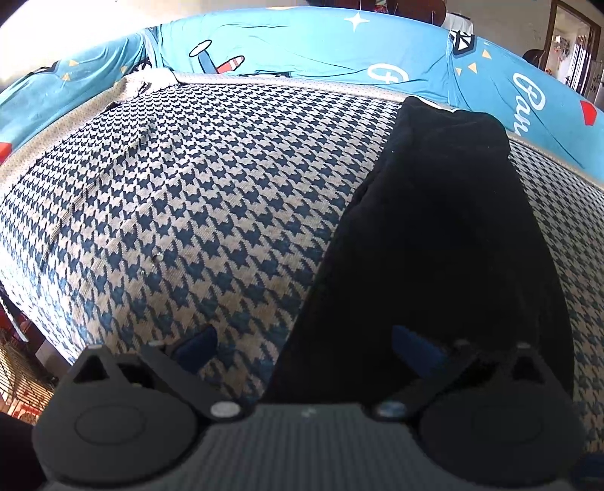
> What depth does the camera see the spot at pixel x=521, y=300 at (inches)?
6.5 in
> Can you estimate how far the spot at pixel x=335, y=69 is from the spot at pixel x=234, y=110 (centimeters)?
22.1 cm
